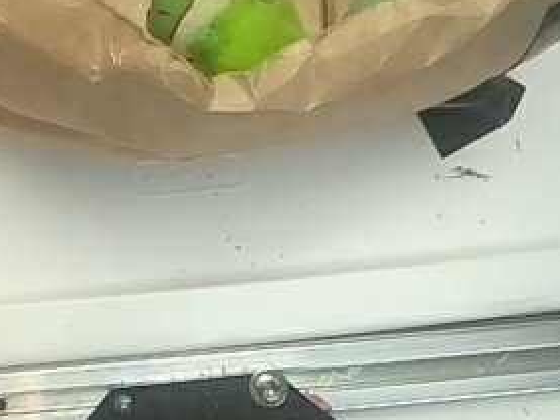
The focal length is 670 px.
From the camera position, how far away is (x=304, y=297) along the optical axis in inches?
11.46

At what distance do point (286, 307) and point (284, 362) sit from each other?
0.02 metres

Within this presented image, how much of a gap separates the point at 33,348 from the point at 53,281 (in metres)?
0.03

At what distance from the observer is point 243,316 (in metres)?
0.29

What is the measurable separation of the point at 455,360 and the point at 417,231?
5.9 centimetres

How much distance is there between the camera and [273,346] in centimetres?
28.9

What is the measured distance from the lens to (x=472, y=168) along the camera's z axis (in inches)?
12.36

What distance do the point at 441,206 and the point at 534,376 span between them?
85 mm

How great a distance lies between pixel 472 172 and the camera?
314 mm

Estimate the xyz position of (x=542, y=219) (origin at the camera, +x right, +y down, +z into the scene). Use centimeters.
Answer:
(11.3, 0.4, 31.7)

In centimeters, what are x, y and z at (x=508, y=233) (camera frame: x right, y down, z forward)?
(9.8, 1.0, 31.4)

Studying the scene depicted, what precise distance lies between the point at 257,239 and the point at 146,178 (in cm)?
5.4

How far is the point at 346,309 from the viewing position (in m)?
0.29

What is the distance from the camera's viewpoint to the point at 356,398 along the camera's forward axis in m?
0.29

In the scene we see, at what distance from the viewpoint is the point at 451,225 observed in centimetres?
30.9

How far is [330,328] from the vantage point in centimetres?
29.2

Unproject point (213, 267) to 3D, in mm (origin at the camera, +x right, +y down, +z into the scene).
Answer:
(-27, 24, 288)

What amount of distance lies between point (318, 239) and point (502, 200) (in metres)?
0.08
